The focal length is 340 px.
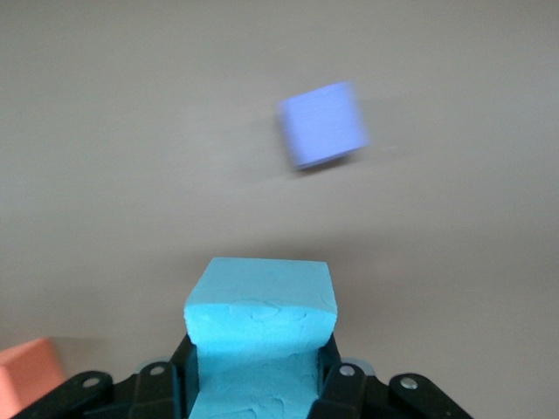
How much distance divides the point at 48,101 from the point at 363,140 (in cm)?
32.8

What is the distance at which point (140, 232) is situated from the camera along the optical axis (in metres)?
0.35

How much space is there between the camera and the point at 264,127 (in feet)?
1.15

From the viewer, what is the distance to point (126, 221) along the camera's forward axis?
35.3cm

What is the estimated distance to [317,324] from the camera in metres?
0.14

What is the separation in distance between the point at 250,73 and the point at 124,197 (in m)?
0.18

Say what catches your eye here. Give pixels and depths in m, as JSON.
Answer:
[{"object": "block", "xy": [259, 341], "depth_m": 0.144}]

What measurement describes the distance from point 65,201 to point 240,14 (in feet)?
0.87

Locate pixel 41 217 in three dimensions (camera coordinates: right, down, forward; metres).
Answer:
(-0.251, 0.005, 0.350)

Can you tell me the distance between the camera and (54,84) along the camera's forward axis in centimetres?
34.3

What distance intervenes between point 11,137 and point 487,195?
0.50 meters

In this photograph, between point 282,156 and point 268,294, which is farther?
point 282,156

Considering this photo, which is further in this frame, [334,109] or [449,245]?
[449,245]

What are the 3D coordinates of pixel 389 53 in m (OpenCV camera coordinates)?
(0.112, -0.167, 0.351)

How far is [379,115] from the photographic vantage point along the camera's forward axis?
354 mm

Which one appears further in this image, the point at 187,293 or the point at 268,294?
the point at 187,293

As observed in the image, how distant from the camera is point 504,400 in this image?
375 millimetres

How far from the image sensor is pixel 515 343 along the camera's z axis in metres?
0.37
